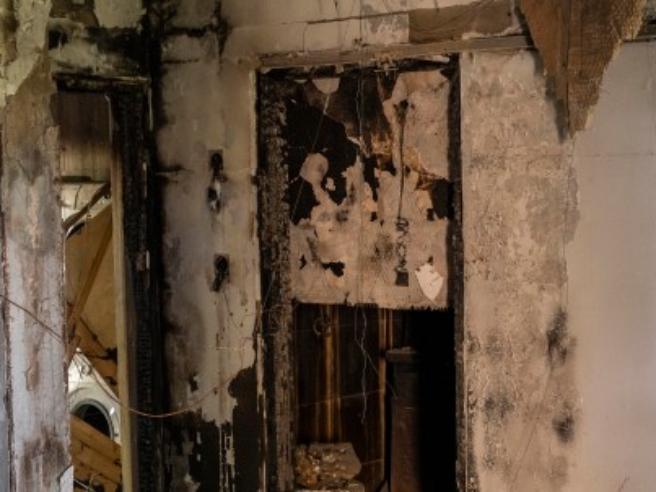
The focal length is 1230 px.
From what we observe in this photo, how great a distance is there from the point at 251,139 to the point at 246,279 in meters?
0.65

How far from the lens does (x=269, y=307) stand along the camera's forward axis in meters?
5.81

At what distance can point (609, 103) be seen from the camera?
4.81 meters

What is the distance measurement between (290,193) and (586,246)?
5.08 ft

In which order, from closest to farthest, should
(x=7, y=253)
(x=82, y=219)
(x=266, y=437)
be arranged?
(x=7, y=253) < (x=266, y=437) < (x=82, y=219)

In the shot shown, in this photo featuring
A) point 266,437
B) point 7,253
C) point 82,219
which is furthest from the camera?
point 82,219

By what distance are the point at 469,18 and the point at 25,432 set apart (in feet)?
7.96

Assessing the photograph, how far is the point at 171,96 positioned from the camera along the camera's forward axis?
603 centimetres

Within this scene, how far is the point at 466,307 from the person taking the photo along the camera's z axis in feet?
17.1

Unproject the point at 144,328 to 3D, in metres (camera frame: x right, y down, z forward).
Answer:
(-0.91, 0.41, 6.13)

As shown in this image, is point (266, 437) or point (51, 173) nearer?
point (51, 173)

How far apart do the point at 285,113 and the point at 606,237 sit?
1.71 m

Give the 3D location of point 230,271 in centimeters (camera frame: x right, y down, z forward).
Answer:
(-46, 12, 590)

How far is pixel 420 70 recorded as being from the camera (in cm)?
533

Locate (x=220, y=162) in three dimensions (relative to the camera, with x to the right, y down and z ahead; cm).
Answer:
(-50, -39, 590)

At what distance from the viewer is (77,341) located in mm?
8500

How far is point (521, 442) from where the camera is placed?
16.7 ft

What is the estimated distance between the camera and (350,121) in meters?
5.58

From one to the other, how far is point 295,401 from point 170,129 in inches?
57.2

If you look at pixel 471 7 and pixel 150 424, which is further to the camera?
pixel 150 424

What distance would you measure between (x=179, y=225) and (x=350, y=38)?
1.30 m

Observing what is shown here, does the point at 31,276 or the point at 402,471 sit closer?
the point at 31,276

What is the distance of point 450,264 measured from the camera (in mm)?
5322
